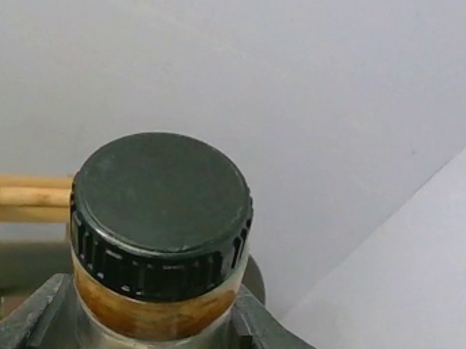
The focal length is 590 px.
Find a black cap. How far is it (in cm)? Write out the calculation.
Position in the image: (161, 196)
Edge pixels: (71, 217), (251, 217)
Span in pixels = 251 - 71 = 180 px
Physical span: about 3.0 cm
Depth = focal length * physical span / span in pixels = 590 * 3.0 / 180 = 9.8 cm
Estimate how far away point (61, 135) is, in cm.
54.1
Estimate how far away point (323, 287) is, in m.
0.658
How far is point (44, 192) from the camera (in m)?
0.374
